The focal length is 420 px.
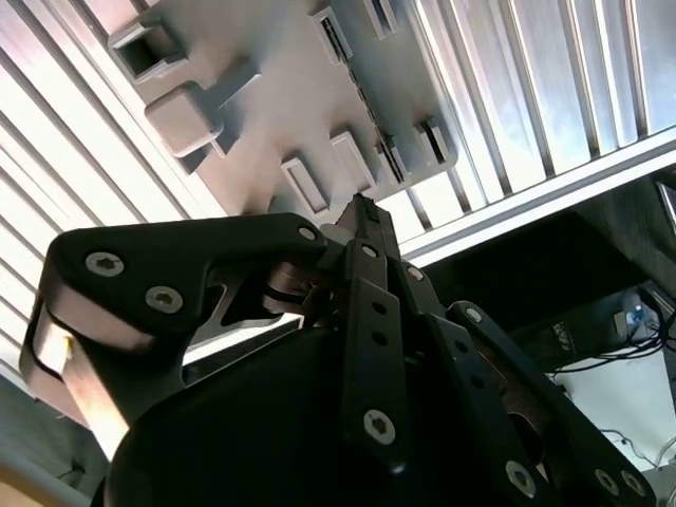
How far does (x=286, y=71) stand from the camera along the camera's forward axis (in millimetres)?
322

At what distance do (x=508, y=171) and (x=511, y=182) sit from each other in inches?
0.45

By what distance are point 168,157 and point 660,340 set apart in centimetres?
127.0

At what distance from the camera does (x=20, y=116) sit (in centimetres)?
34.3

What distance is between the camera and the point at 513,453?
7.1 centimetres

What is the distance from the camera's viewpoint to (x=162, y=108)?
0.202m

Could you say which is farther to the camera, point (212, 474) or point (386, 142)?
point (386, 142)

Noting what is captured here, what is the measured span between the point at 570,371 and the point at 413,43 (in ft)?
3.855

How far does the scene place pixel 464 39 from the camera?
0.317 meters

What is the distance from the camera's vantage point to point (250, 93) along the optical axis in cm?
33.2

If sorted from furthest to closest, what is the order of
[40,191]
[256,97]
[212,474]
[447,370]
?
[40,191]
[256,97]
[447,370]
[212,474]

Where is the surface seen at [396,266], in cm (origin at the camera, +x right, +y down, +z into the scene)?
(1.8, 0.5, 12.4)

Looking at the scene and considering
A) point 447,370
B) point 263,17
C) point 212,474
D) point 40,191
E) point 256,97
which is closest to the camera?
point 212,474

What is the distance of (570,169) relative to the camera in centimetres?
37.4

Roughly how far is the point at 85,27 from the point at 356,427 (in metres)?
0.368

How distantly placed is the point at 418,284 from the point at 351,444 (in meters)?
0.063

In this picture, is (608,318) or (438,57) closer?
(438,57)

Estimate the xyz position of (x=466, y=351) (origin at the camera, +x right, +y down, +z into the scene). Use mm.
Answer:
(29, 23, 94)

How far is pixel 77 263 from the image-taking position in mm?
76

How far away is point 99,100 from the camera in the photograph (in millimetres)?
338

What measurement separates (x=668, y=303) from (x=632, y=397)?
33.2 centimetres

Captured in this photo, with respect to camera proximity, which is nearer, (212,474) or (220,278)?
(212,474)

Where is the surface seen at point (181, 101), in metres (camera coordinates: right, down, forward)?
(-0.075, -0.072, 0.201)
